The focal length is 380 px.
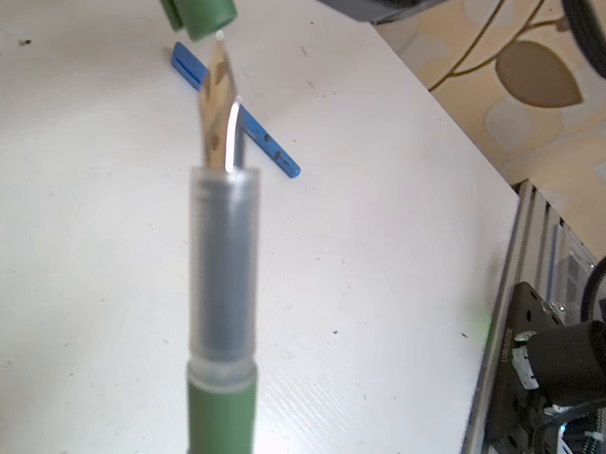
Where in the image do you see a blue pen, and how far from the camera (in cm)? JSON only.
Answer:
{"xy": [274, 152], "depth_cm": 32.2}

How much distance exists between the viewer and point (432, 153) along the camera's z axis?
498 mm

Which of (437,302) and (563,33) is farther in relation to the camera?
(563,33)

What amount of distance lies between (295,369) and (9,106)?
0.780 ft

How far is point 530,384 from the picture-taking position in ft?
1.227

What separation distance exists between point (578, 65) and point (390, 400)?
18.93 inches

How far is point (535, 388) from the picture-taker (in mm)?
375

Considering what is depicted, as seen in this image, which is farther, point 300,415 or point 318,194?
point 318,194

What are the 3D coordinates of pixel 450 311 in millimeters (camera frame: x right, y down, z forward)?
(132, 76, 384)

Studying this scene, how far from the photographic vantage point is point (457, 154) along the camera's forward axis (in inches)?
21.17

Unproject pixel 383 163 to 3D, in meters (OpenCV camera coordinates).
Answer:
(0.076, -0.059, 0.426)

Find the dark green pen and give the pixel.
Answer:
(222,342)

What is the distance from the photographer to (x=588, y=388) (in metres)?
0.350

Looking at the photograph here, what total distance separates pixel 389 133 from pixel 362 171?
3.37 inches

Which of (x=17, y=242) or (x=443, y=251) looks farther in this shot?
(x=443, y=251)

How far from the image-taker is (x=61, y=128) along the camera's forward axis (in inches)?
8.62

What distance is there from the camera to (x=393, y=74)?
531 mm

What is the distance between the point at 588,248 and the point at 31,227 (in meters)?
0.734

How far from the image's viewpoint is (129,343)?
188 mm
